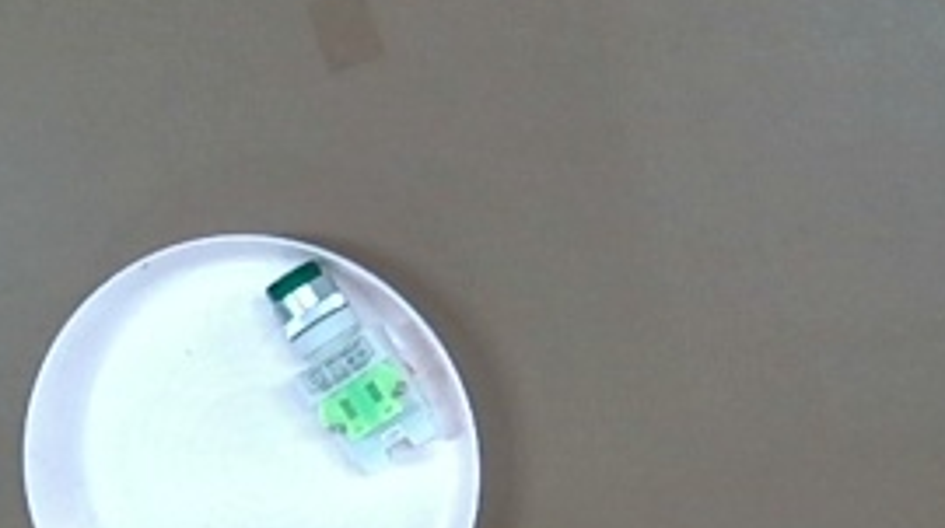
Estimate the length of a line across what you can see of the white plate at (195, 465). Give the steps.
Actual span ≈ 18.4 cm
Endpoints: (26, 465), (477, 465)
Apparent span = 477 - 26 = 451 px
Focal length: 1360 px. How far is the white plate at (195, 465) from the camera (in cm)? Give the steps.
Depth = focal length × actual span / apparent span = 1360 × 18.4 / 451 = 55.5 cm
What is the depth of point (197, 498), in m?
0.559
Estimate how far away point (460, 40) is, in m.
0.527
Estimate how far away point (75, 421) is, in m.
0.555
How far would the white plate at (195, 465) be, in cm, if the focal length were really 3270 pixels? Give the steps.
Depth = focal length × actual span / apparent span = 3270 × 18.4 / 451 = 133.4 cm
